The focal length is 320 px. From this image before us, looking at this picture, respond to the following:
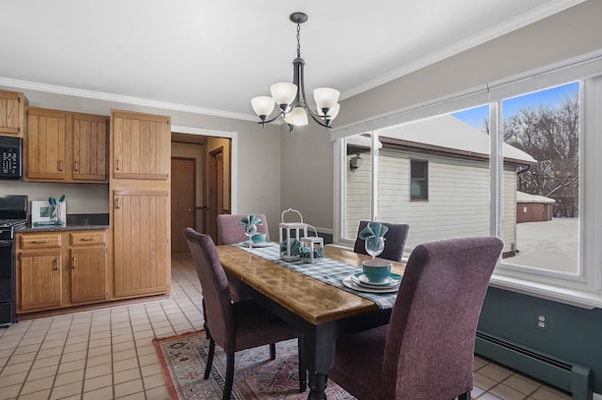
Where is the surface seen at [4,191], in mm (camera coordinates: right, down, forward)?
(-3278, -98, 3573)

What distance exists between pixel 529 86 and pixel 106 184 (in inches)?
176

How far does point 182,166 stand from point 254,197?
8.97ft

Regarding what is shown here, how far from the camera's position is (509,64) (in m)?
2.33

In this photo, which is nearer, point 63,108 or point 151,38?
point 151,38

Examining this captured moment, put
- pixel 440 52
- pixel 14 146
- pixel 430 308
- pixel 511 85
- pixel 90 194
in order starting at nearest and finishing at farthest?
pixel 430 308, pixel 511 85, pixel 440 52, pixel 14 146, pixel 90 194

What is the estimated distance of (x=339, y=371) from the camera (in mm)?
1441

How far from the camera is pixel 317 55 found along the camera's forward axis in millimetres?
2913

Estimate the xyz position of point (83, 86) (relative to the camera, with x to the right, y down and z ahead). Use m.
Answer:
(-2.54, -1.32, 3.76)

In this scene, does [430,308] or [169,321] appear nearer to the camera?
[430,308]

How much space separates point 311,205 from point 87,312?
9.49 ft

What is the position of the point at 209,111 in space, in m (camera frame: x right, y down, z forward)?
(-1.34, -1.29, 4.67)

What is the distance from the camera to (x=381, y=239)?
1.79 meters

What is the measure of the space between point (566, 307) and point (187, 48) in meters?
3.43

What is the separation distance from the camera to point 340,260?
2.27m

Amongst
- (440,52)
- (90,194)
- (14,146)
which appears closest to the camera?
(440,52)

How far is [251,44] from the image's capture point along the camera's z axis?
2717 millimetres

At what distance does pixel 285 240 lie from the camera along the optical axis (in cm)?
229

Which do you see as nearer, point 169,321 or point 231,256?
point 231,256

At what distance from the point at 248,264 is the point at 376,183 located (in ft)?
6.63

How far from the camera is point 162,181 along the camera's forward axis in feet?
12.8

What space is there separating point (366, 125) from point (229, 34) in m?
1.71

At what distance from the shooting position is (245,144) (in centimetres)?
497
